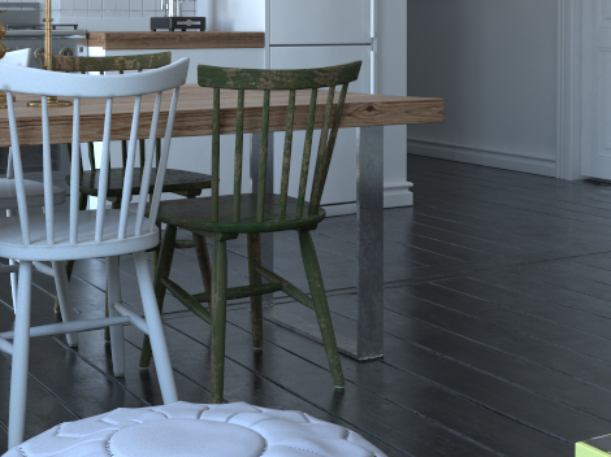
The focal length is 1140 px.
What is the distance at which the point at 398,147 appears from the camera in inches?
226

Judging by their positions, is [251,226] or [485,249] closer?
[251,226]

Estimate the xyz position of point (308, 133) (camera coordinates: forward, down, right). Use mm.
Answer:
(2775, -231, 8)

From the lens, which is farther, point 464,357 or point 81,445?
point 464,357

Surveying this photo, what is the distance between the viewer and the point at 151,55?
3.76m

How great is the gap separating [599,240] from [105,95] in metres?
3.04

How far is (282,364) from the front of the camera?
3180 mm

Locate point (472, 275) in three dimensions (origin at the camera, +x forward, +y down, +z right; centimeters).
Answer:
(426, 16, 60)

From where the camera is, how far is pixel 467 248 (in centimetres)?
475

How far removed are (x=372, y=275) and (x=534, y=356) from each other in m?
0.50

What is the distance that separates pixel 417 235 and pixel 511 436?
93.9 inches

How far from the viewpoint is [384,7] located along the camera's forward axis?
5572mm

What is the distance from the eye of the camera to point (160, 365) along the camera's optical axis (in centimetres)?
269

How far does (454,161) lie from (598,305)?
12.6 ft

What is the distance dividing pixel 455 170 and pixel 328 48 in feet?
6.74

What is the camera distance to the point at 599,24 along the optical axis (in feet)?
21.4

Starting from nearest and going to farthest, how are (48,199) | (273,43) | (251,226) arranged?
1. (48,199)
2. (251,226)
3. (273,43)

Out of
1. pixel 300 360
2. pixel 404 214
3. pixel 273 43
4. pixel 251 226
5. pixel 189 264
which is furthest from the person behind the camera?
pixel 404 214

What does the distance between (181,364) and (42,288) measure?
3.38ft

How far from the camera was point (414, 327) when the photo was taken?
355cm

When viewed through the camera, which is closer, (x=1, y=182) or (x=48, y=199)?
(x=48, y=199)

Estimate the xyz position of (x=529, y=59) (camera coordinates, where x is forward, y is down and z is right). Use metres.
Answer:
(6.95, -1.03, 1.37)

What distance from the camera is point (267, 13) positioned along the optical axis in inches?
203
